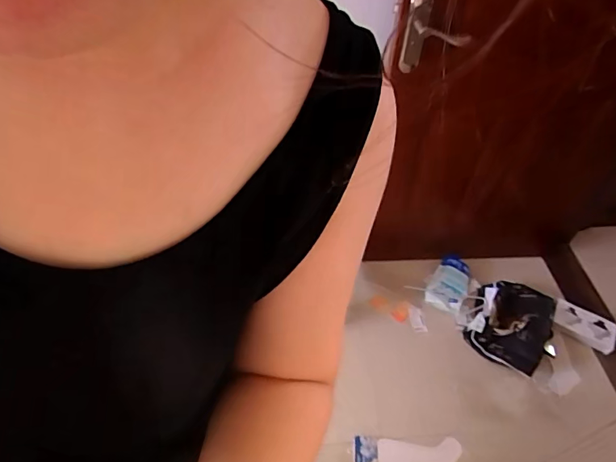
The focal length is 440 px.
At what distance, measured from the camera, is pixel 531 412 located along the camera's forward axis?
1.43 meters

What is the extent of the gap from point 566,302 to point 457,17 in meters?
1.15

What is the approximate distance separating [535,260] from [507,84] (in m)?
0.80

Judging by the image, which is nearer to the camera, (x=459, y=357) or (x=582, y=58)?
(x=582, y=58)

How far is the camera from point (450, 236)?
207.7 centimetres

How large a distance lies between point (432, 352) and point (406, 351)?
0.09 meters

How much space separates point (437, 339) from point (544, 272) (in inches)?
24.43

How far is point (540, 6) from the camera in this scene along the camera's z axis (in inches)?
55.27

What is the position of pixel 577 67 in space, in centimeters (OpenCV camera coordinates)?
(78.9, -47.8, 128.6)

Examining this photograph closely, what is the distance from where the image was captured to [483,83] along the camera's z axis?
151.3 centimetres

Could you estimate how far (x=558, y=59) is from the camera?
134.6 cm

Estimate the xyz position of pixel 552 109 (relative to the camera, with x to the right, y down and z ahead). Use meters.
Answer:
(0.743, -0.371, 1.336)

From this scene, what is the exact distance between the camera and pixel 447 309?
1.64 metres

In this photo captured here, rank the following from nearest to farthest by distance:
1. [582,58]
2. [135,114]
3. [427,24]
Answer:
1. [135,114]
2. [427,24]
3. [582,58]

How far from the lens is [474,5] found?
107.4 cm

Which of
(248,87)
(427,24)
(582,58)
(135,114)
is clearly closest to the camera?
(135,114)

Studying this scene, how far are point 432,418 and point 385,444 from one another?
0.18 metres

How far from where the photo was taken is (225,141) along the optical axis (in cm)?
20.0

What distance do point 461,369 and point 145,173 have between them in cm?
156.5

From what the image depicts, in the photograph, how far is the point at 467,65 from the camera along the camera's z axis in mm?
1531

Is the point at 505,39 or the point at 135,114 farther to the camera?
the point at 505,39

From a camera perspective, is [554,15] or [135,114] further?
[554,15]

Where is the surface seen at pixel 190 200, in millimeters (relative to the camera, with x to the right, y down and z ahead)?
(-54, -14, 201)
